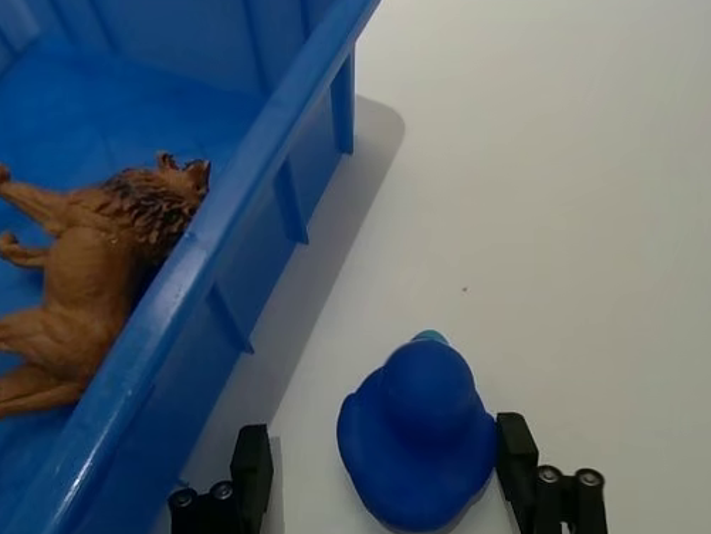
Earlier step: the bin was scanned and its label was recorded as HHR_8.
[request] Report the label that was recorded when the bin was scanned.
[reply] The recorded bin label was HHR_8.
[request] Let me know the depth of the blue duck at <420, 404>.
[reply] 14.7 centimeters
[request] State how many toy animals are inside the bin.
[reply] One toy animal.
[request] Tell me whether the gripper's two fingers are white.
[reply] No, the gripper's fingers are black.
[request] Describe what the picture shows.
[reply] A blue rubber duck sits on a white surface between two black gripper fingers, next to a blue plastic bin with a brown toy lion lying inside.
